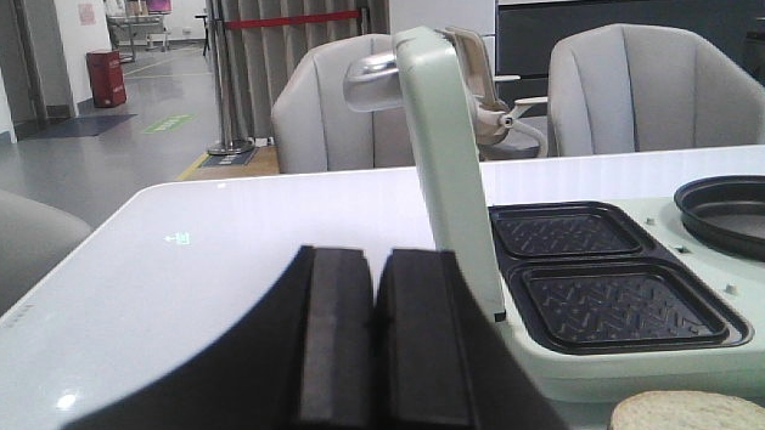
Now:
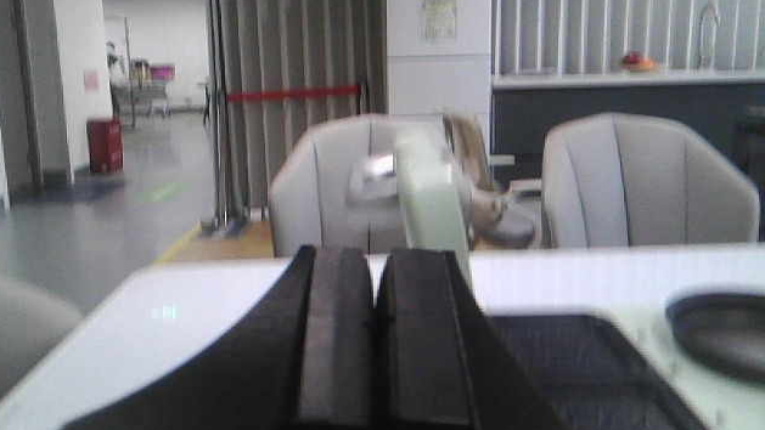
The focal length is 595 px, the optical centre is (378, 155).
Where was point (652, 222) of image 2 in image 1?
[660, 128]
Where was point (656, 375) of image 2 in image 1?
[664, 255]
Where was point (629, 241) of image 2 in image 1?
[636, 147]
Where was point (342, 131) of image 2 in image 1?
[343, 50]
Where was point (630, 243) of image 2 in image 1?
[637, 149]
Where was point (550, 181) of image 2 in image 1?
[556, 91]
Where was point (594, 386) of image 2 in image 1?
[601, 266]
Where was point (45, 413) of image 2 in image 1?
[58, 312]
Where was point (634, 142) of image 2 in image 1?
[643, 51]
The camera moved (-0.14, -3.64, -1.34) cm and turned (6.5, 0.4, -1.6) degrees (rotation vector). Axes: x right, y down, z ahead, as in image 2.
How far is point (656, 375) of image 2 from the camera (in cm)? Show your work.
Same point in image 1: (664, 255)
Lens distortion: small
With the camera's turn undone = (664, 255) rotated by (-6.5, -0.4, 1.6) degrees = (663, 334)
Disparity in y = 334 - 375 = -41 px
Pixels from centre = 334 - 155 = 179 px
Depth = (focal length · move down - pixels from centre · move ahead) / disparity = (595 · (-3.64) - 179 · (-1.34)) / (-41) = (-2165.8 - (-239.86)) / (-41) = -1925.94 / (-41) = 47.0 cm
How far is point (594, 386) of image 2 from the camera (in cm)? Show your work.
Same point in image 1: (601, 266)
Lens distortion: small
With the camera's turn undone = (601, 266) rotated by (-6.5, -0.4, 1.6) degrees = (598, 344)
Disparity in y = 344 - 386 = -42 px
Pixels from centre = 344 - 155 = 189 px
Depth = (focal length · move down - pixels from centre · move ahead) / disparity = (595 · (-3.64) - 189 · (-1.34)) / (-42) = (-2165.8 - (-253.26)) / (-42) = -1912.54 / (-42) = 45.5 cm
